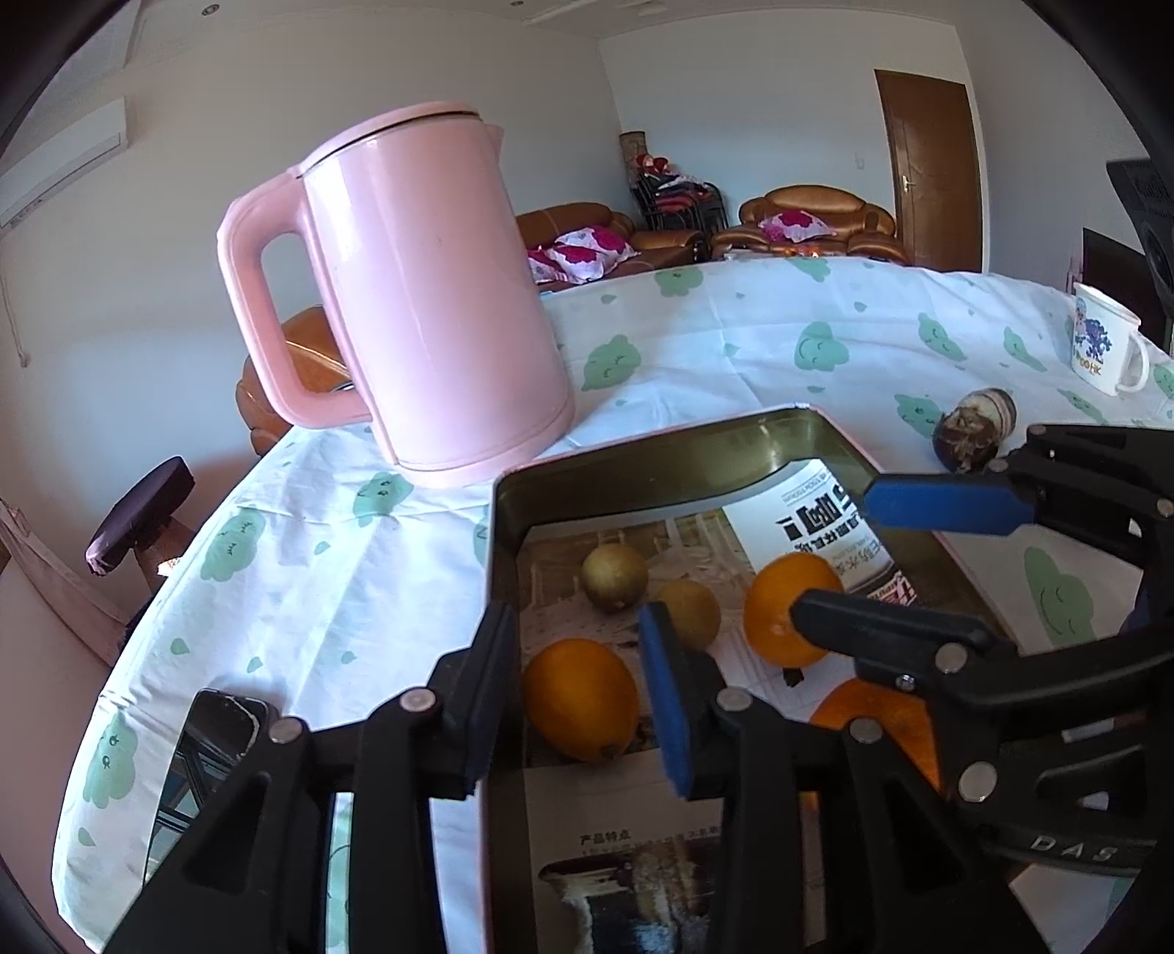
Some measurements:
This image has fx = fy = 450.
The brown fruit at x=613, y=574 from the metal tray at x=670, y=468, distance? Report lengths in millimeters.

61 millimeters.

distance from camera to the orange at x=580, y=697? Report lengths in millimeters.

116 millimeters.

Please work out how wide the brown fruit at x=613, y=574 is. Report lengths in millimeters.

25 millimeters.

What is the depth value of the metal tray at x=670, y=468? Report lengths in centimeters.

19.7 centimeters.

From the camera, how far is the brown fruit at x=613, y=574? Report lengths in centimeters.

16.3 centimeters.

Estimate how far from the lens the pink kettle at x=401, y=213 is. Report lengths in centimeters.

18.6 centimeters.

